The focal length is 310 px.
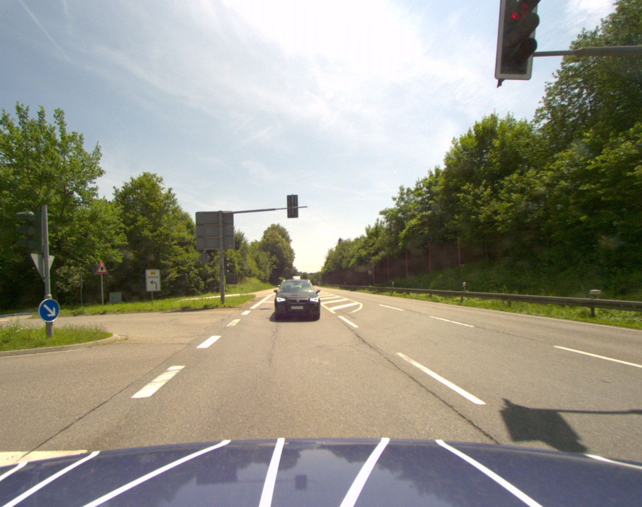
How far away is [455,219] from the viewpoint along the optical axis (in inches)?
1189

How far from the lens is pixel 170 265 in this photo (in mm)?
33730

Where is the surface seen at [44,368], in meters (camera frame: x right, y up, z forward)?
(-5.60, -2.30, 5.35)

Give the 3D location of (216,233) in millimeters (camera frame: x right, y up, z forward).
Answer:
(-6380, 1140, 18022)

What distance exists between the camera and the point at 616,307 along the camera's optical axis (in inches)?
455

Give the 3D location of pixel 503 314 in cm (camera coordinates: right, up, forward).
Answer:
(796, -283, 1481)

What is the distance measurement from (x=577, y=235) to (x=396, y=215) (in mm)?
21632

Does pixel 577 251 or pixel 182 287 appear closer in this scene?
pixel 577 251

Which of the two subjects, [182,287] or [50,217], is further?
[182,287]

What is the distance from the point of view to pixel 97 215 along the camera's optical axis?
23.5 metres

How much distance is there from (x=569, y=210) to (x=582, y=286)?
4.01 m

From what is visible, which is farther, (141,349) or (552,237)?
(552,237)

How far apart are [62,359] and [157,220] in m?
32.2

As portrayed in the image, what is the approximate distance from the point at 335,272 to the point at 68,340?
73.1m

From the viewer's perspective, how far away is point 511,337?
9150 mm

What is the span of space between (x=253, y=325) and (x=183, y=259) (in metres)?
27.8

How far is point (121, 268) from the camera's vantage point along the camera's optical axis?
30.8 m

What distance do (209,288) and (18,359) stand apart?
34466 millimetres

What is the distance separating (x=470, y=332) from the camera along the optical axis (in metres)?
9.61

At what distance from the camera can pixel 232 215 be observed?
18050 mm

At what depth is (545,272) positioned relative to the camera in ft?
64.5

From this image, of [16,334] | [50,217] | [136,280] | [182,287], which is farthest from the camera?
[182,287]

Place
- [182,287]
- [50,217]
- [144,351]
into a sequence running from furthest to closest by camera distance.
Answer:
[182,287], [50,217], [144,351]
